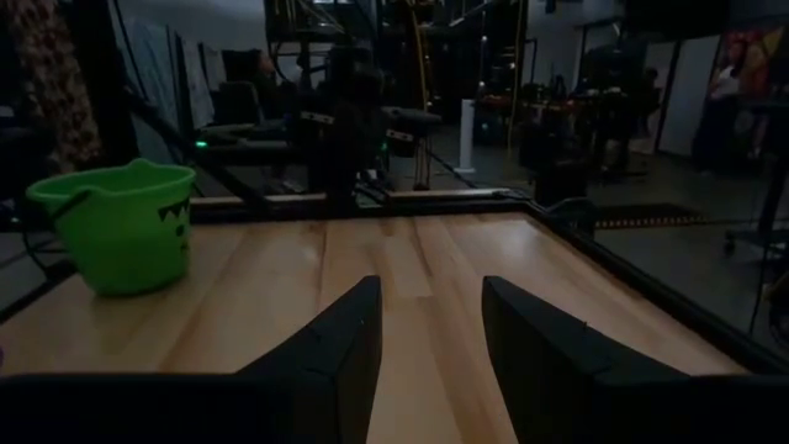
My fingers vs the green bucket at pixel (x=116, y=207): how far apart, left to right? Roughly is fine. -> left by 0.30 metres
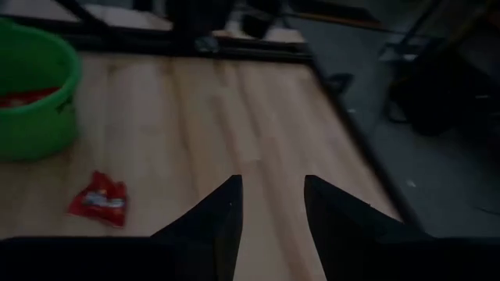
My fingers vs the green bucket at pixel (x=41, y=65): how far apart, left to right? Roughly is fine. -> left by 0.32 metres
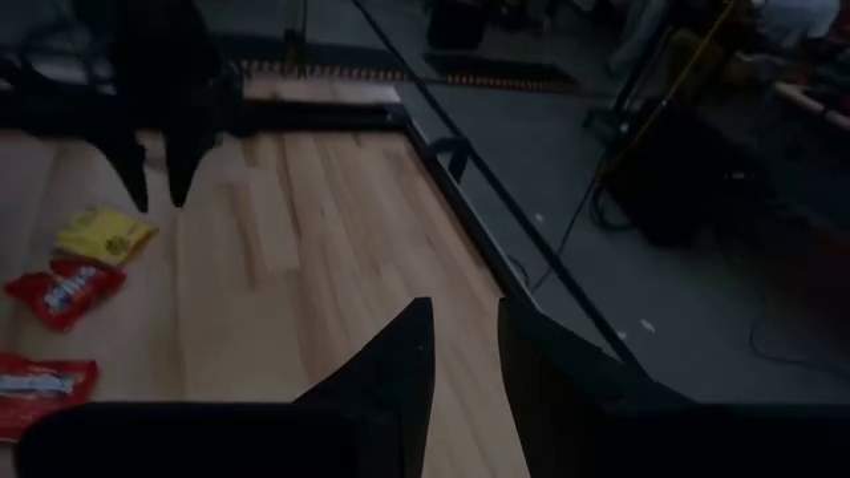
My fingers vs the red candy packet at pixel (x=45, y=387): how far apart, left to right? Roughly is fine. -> left by 0.33 metres
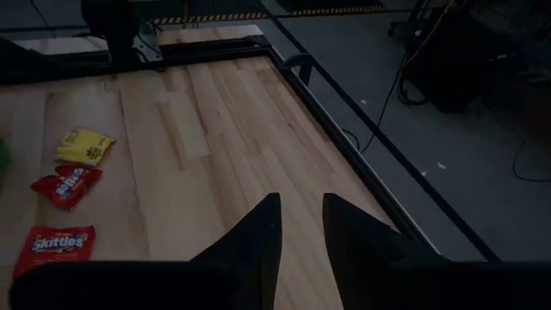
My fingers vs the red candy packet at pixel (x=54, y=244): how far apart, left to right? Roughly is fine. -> left by 0.31 metres
